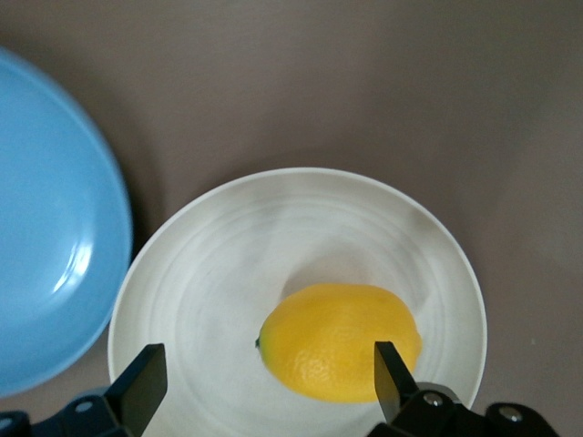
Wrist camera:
> Tell me the distance between the camera and the beige-cream plate at pixel (229, 264). Reply in plain English.
22 cm.
> Q: lateral offset of the beige-cream plate at pixel (229, 264) from the end effector's fingertips. Reply in plain English.
About 3 cm to the left, I think.
> Is the fingertip distance to the lemon at pixel (339, 341) shorter than 1 cm?
no
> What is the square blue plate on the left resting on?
The blue plate is round, not square, and it rests on a brownish-grey surface.
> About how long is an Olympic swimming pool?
An Olympic swimming pool is 50 metres long.
> Left of the end effector or right of it, where's the blue plate at pixel (46, 256)? Reply in plain English.
From what I can see, left.
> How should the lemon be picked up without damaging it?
Grip it gently around its middle, firmly enough that it doesn't roll or slip but without squashing it.
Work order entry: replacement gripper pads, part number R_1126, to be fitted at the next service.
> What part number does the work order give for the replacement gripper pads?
The part number is R_1126.
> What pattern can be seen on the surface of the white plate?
Faint circular rings
